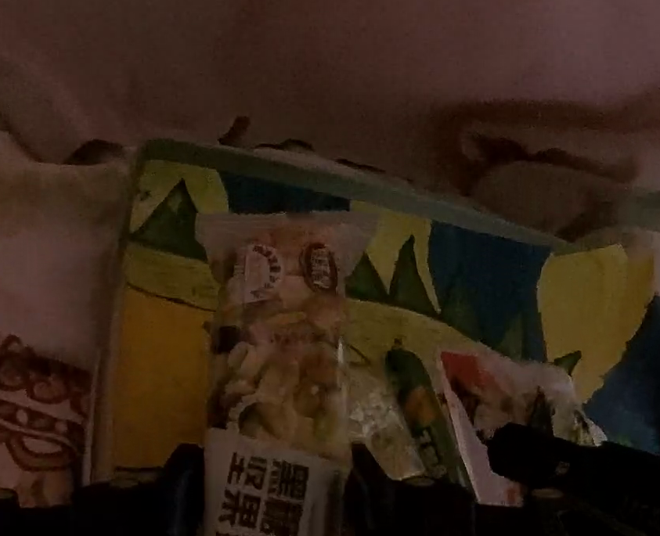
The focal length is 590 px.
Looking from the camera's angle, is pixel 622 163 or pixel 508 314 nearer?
pixel 508 314

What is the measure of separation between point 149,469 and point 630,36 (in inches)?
19.60

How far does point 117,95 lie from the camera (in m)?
0.40

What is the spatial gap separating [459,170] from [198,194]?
343 mm

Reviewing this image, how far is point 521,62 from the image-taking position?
0.46 meters

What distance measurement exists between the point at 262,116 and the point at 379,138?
0.11 metres

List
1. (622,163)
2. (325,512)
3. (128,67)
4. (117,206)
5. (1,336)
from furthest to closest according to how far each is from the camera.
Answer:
(622,163)
(128,67)
(117,206)
(1,336)
(325,512)

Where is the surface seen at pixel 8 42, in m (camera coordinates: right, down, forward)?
(-0.203, -0.152, 0.315)

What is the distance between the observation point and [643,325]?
37.0cm

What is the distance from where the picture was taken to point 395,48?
1.532 feet

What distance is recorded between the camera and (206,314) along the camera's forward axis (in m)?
0.25

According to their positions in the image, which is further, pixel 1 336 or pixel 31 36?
pixel 31 36

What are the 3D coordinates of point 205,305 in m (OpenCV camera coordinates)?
(-0.055, 0.016, 0.251)

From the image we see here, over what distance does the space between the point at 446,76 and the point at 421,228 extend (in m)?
0.20

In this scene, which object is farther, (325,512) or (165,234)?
(165,234)

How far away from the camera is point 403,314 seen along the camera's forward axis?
0.31 meters

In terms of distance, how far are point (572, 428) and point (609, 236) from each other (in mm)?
325

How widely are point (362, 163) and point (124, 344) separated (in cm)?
37.5

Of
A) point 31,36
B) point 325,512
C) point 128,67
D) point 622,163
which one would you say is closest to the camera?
point 325,512

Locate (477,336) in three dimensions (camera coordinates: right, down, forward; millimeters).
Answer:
(83, 38, 318)

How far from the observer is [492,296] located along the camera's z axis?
1.157ft

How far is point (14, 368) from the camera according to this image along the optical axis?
0.593 ft

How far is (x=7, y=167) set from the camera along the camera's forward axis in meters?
0.25
